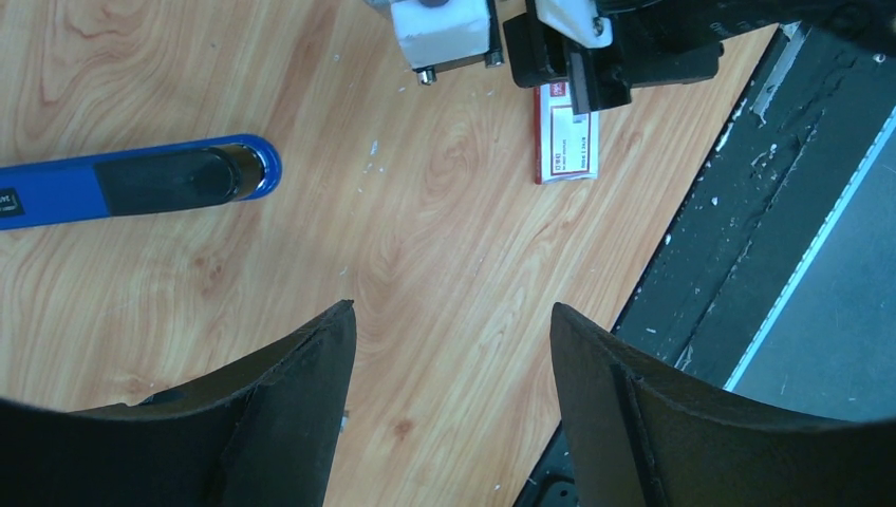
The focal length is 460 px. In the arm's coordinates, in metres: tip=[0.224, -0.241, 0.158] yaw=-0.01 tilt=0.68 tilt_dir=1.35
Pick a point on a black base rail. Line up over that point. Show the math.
Black base rail: at (740, 243)
Spot straight below the gripper: (414, 231)
Offset right in the image ≈ 0.245 m
Offset up in the image ≈ -0.014 m
Image right, in the arm's axes = (cos(yaw), sin(yaw)) = (cos(-0.01), sin(-0.01)) = (1.000, -0.010)
Image up, in the arm's axes = (-sin(yaw), cos(yaw)) = (0.010, 1.000)
Move = offset right × image right + offset up × image up = 0.245 × (1.000, -0.010) + (-0.014) × (0.010, 1.000) = (0.245, -0.016) m
Target = tip + move = (0.224, -0.241) + (0.245, -0.016) = (0.469, -0.257) m
Length of the move = √(0.245² + (-0.016)²) = 0.246 m
Already lined up (within 0.02 m)? 0.246 ≥ 0.02, so no
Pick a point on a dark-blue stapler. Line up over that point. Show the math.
Dark-blue stapler: at (138, 182)
Spot straight below the gripper: (414, 231)
Offset right in the image ≈ -0.130 m
Offset up in the image ≈ 0.035 m
Image right, in the arm's axes = (cos(yaw), sin(yaw)) = (cos(-0.01), sin(-0.01)) = (1.000, -0.010)
Image up, in the arm's axes = (-sin(yaw), cos(yaw)) = (0.010, 1.000)
Move = offset right × image right + offset up × image up = -0.130 × (1.000, -0.010) + 0.035 × (0.010, 1.000) = (-0.130, 0.036) m
Target = tip + move = (0.224, -0.241) + (-0.130, 0.036) = (0.094, -0.205) m
Length of the move = √((-0.130)² + 0.036²) = 0.135 m
Already lined up (within 0.02 m)? 0.135 ≥ 0.02, so no
